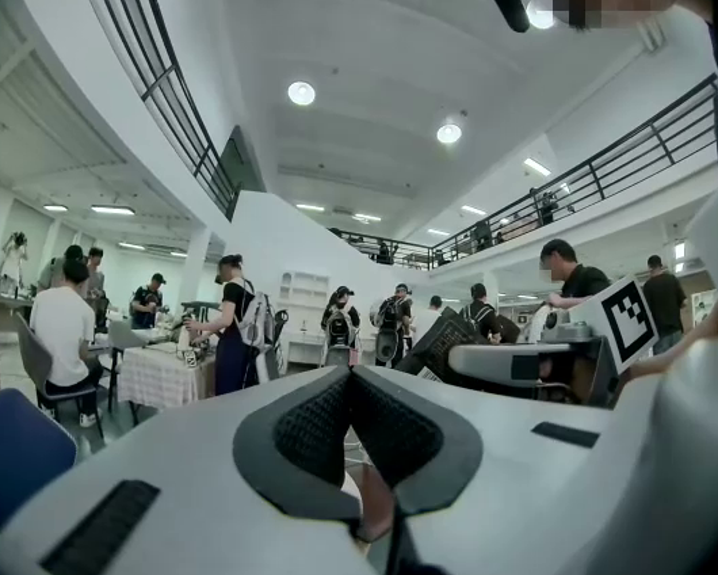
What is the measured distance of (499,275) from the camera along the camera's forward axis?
531.5cm

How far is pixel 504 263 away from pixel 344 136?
18.708 ft

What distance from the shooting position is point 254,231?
4.448 meters

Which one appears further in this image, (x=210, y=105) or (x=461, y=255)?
(x=461, y=255)

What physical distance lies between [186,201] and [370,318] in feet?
14.404

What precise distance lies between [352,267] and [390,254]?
2875mm

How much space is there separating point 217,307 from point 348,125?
5690 mm

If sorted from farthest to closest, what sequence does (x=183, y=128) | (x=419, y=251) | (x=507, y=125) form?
(x=419, y=251)
(x=507, y=125)
(x=183, y=128)

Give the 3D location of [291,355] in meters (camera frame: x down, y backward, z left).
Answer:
(1.550, -4.361, 1.483)

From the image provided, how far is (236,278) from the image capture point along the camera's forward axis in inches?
64.25

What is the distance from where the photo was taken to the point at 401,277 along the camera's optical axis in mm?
6840

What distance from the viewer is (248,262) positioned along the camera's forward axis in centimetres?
430.8

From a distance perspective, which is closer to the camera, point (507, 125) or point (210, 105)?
point (210, 105)

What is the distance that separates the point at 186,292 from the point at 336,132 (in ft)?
18.803

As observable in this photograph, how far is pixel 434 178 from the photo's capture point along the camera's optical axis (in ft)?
21.538

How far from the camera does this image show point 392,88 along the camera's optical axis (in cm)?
358.1

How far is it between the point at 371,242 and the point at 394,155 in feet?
10.259

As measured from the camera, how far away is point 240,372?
1465 millimetres

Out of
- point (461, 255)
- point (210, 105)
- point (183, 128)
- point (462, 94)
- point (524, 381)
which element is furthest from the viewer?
point (461, 255)

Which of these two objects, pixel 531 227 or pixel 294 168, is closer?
pixel 531 227

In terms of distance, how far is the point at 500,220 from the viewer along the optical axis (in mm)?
4952

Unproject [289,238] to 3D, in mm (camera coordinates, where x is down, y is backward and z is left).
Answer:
(-1173, -4624, 1669)

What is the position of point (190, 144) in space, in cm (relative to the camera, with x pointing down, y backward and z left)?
(-235.1, -232.0, 282.7)
